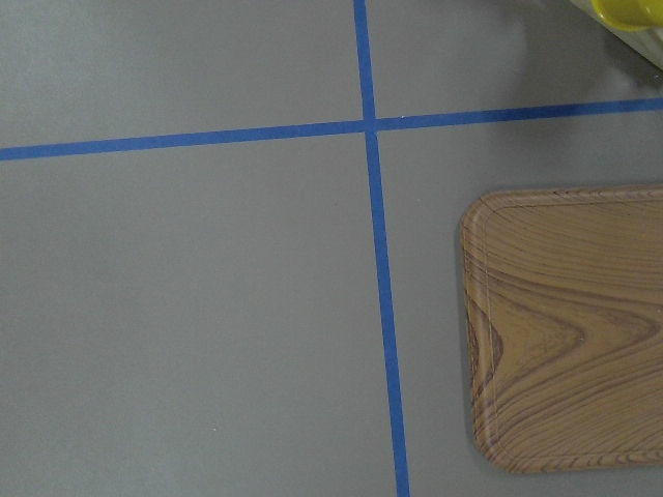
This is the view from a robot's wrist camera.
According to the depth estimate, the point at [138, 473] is 37.6 cm from the camera.
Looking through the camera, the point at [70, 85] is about 38.9 cm away.
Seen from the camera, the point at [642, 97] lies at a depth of 39.2 cm.
